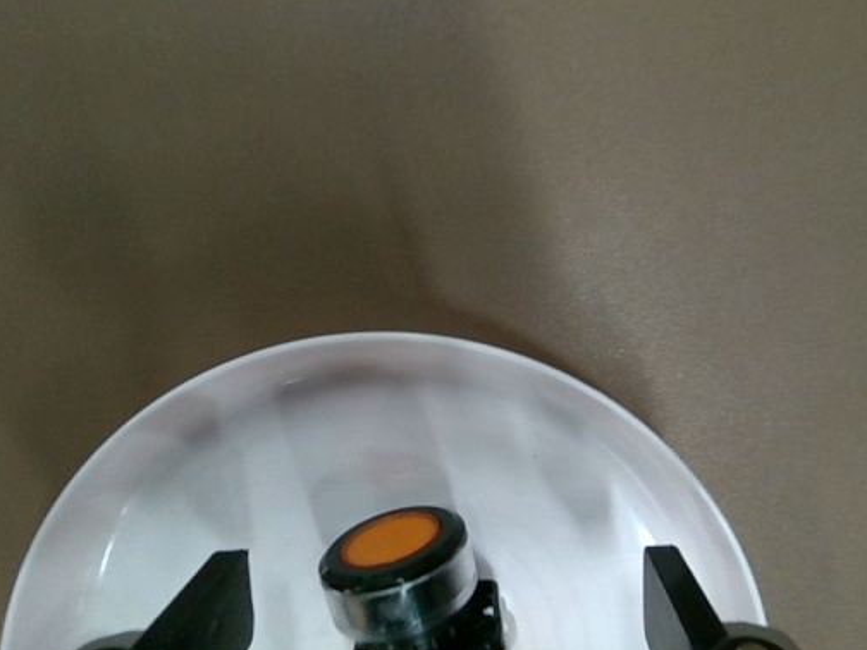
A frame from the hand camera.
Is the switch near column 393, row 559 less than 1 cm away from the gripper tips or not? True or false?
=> False
